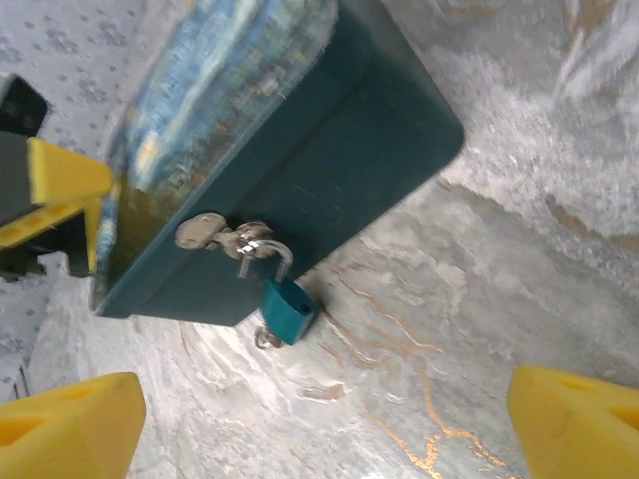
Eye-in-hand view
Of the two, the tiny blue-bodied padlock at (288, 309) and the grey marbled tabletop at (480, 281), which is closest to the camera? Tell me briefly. Should be the grey marbled tabletop.
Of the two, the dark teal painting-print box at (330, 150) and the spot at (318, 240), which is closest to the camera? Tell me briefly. Should be the dark teal painting-print box at (330, 150).
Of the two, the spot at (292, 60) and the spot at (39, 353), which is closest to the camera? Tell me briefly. Should be the spot at (292, 60).
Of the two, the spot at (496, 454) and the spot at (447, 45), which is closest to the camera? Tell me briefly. Should be the spot at (496, 454).
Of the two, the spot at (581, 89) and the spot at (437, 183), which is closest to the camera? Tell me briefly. Should be the spot at (581, 89).
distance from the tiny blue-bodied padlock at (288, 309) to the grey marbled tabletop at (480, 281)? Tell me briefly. They're about 0.078 m apart.
